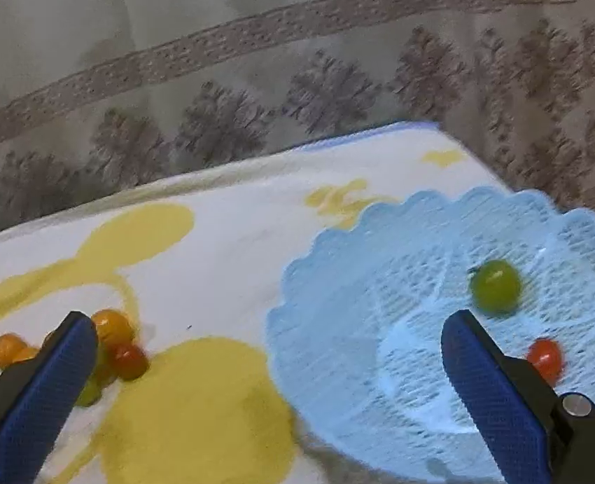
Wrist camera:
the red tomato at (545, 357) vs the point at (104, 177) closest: the red tomato at (545, 357)
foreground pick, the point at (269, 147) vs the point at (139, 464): the point at (139, 464)
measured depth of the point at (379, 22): 0.523 metres
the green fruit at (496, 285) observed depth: 0.246 metres
